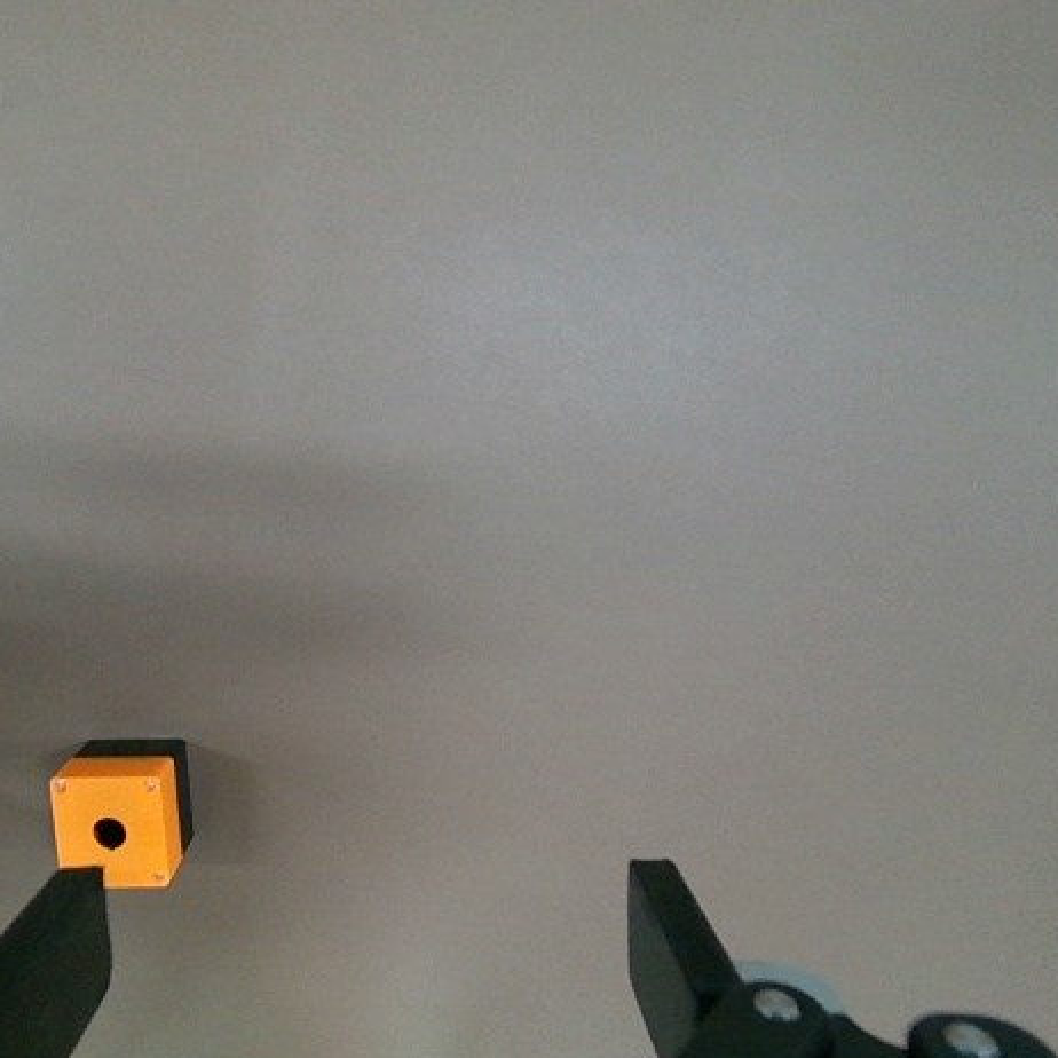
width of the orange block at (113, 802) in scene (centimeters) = 8.0
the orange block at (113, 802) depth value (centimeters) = 56.3
